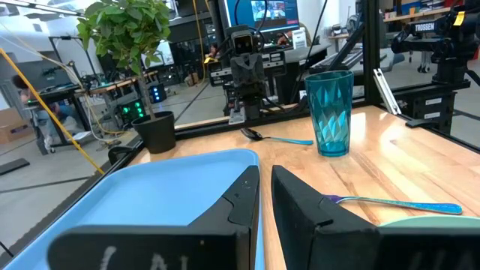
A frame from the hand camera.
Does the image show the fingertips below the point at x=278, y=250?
No.
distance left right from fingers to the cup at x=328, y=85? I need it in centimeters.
14.2 centimeters to the right.
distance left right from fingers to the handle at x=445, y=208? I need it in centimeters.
24.5 centimeters to the right.
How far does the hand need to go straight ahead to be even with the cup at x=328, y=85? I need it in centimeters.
33.9 centimeters.
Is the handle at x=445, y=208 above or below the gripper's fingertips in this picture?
Below.
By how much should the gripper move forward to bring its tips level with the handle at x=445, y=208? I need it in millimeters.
158 millimeters.
